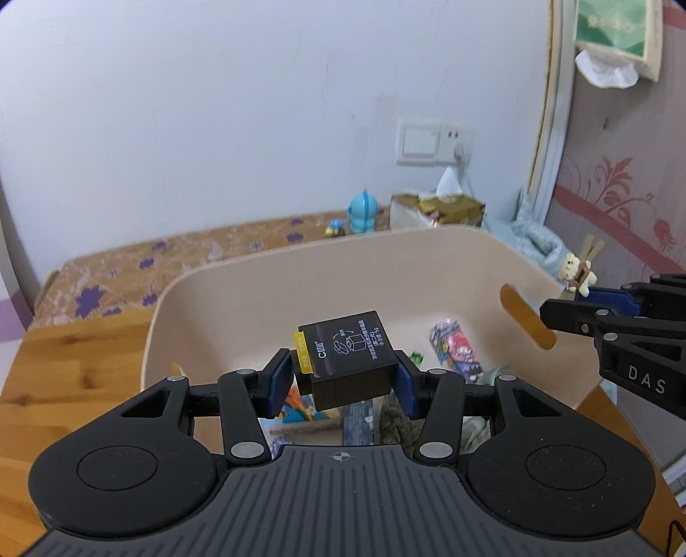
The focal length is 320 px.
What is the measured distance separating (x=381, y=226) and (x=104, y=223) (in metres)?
0.505

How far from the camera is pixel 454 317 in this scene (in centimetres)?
34.1

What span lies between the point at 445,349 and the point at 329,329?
19.7 cm

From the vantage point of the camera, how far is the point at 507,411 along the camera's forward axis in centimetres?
7.2

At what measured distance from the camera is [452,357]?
287 millimetres

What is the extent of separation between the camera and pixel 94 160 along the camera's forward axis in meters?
0.391

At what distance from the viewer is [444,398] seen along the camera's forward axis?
8.6cm

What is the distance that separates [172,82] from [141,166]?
0.148 metres

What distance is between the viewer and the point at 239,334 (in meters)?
0.277

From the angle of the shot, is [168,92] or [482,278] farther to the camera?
[168,92]

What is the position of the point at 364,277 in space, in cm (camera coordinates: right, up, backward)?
(2.0, 0.4, -29.2)

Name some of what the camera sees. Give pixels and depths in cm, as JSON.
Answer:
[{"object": "small black box", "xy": [349, 357], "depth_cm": 13.1}, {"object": "floral-covered ledge", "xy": [193, 253], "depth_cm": 47.4}, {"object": "beige bin", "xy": [300, 274], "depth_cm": 26.7}, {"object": "wooden table", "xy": [73, 355], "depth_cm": 28.8}]

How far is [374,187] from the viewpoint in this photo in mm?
593

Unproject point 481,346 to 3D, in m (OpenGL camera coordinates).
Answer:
(0.147, -0.069, -0.312)

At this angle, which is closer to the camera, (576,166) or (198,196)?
(198,196)

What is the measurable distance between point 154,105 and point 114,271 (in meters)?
0.277

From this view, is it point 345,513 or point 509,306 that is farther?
point 509,306

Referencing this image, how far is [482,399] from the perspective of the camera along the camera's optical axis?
0.295 feet
